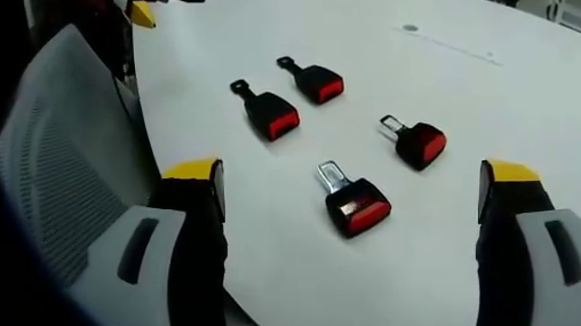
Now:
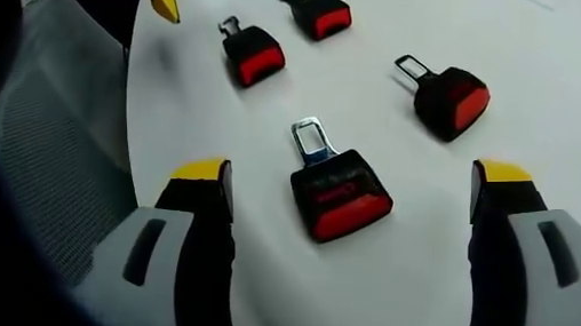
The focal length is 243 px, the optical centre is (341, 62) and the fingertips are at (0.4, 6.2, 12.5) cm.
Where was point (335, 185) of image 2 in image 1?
[355, 199]
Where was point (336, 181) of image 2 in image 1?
[355, 197]
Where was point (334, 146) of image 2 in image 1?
[349, 177]
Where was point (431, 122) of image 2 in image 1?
[408, 159]
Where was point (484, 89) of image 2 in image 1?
[442, 136]
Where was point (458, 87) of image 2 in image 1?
[424, 135]
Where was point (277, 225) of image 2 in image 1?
[316, 231]
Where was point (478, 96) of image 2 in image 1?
[439, 140]
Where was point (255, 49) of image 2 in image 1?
[277, 113]
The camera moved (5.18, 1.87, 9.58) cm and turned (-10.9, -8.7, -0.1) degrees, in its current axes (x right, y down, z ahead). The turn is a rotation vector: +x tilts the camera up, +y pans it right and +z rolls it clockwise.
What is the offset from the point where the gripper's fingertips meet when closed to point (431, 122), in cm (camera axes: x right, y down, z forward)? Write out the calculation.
Match in image 1: (408, 159)
Lens distortion: small
Without the rotation = (408, 159) rotated by (10.9, 8.7, 0.1) degrees = (445, 112)
Shift in x = 445 - 431 = 14 px
Pixels from centre = 445 - 341 = 104 px
Depth = (focal length * move right - pixels from centre * move ahead) / shift = (243 * 5.18 - 104 * 9.58) / 14 = (1258.74 - 996.32) / 14 = 262.42 / 14 = 18.7 cm
Right of the camera ≈ 7.4 cm
Down from the camera ≈ 5.0 cm
Offset = (right, down, depth) - fingertips = (7.4, 5.0, 18.7) - (0.4, 6.2, 12.5) = (7.0, -1.2, 6.2) cm
Would closing now pinch that exact spot? no
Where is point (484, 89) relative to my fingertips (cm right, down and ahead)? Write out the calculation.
Match in image 1: (442, 136)
Lens distortion: too large to triangulate
Depth ≈ 17.5 cm
Right of the camera ≈ 11.7 cm
Down from the camera ≈ 2.3 cm
Offset = (right, down, depth) - fingertips = (11.7, 2.3, 17.5) - (0.4, 6.2, 12.5) = (11.3, -3.9, 5.0) cm
Would closing now pinch that exact spot? no
